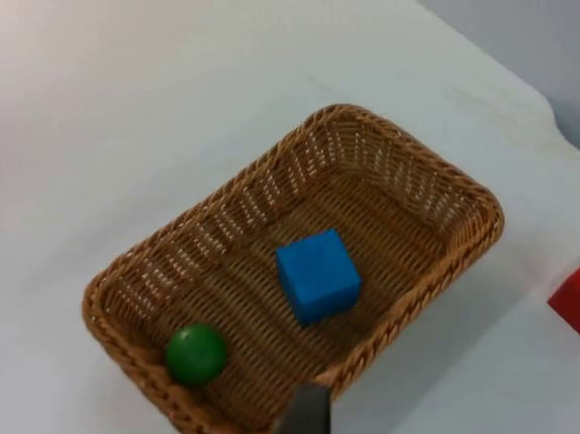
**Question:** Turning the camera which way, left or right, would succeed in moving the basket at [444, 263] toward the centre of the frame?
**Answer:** Right

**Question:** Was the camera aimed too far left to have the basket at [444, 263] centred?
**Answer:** Yes

